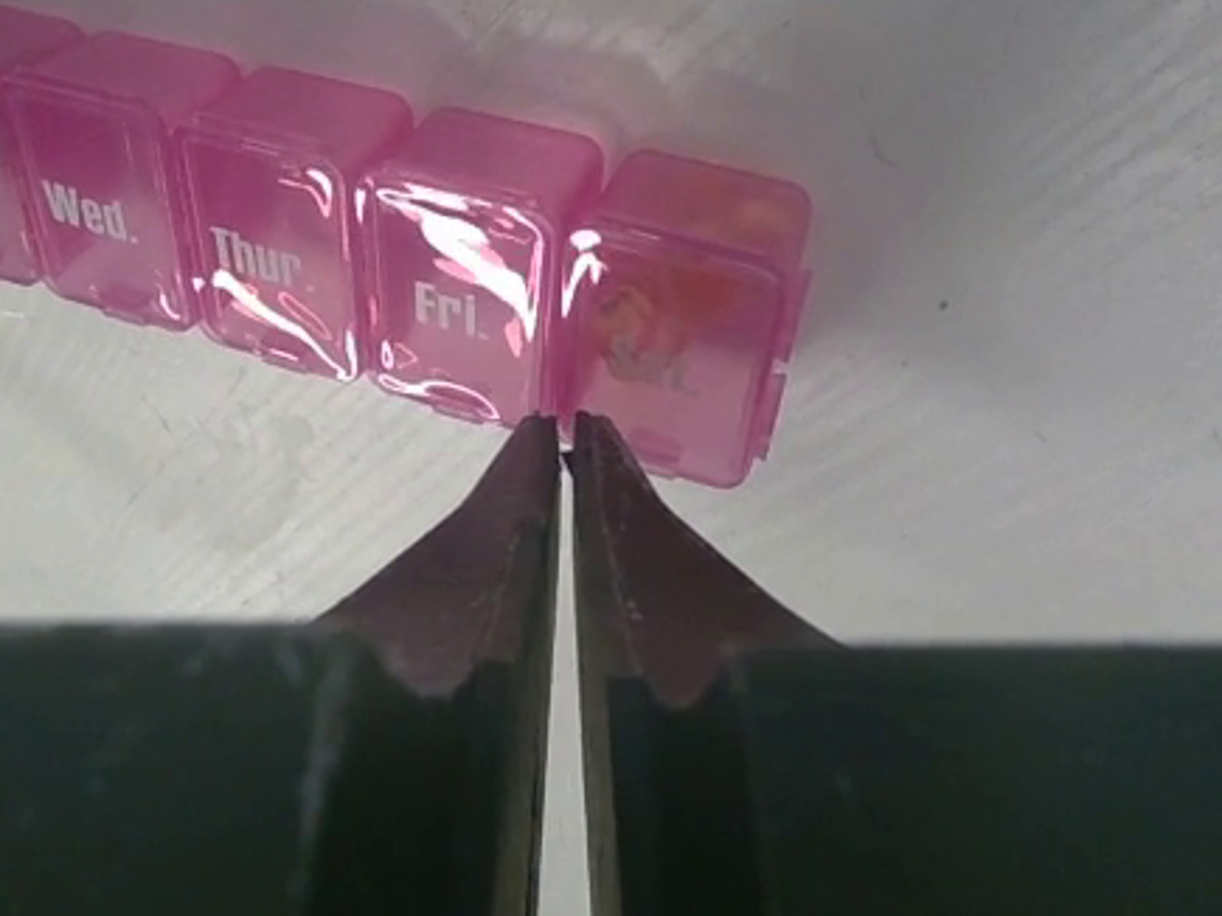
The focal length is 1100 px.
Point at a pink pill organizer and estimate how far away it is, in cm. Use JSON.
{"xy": [279, 153], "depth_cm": 14.3}
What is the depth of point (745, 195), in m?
0.141
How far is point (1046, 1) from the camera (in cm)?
12.3
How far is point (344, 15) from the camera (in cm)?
15.4
